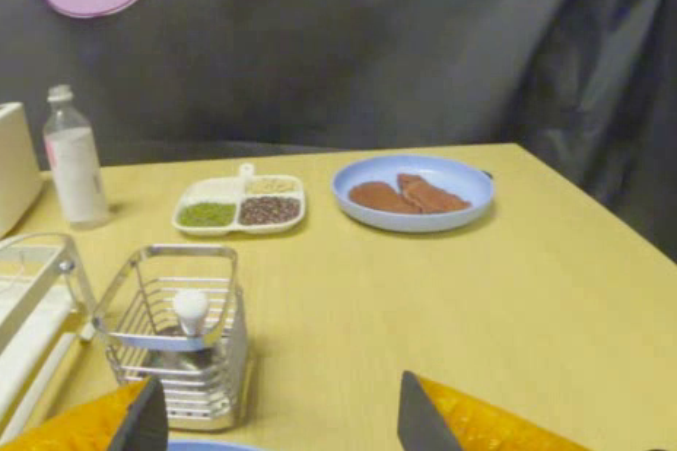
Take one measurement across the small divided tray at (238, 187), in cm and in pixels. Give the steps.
Actual size ≈ 16.6 cm
Edge pixels: (177, 202), (305, 196)
Apparent size = √((305 − 177)² + (202 − 196)²) = 128 px
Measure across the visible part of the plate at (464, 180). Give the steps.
Actual size ≈ 20.0 cm
Edge pixels: (334, 194), (493, 194)
Apparent size = 493 − 334 = 159 px
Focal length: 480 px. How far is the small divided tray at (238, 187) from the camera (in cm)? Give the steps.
Distance from the camera = focal length × actual size ÷ apparent size = 480 × 16.6 ÷ 128 = 62.3 cm
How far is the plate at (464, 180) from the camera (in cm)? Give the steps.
Distance from the camera = focal length × actual size ÷ apparent size = 480 × 20.0 ÷ 159 = 60.4 cm
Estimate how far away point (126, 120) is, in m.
0.902
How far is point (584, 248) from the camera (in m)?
0.454
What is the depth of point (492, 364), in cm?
32.2
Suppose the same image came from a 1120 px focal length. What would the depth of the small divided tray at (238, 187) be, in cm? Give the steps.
Distance from the camera = focal length × actual size ÷ apparent size = 1120 × 16.6 ÷ 128 = 145.2 cm
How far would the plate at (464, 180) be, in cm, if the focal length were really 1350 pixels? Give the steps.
Distance from the camera = focal length × actual size ÷ apparent size = 1350 × 20.0 ÷ 159 = 169.8 cm
